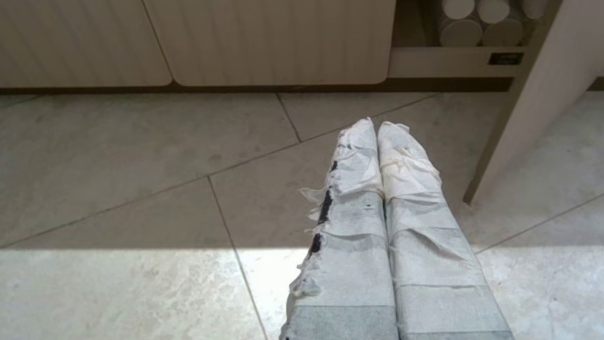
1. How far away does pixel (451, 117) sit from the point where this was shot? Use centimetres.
96.9 cm
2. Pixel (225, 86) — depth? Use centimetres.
104.6 cm
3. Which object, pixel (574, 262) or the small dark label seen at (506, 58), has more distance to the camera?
the small dark label seen at (506, 58)
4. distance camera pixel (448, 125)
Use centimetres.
96.0 cm
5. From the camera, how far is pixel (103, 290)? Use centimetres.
80.6 cm
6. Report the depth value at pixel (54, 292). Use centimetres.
80.8 cm
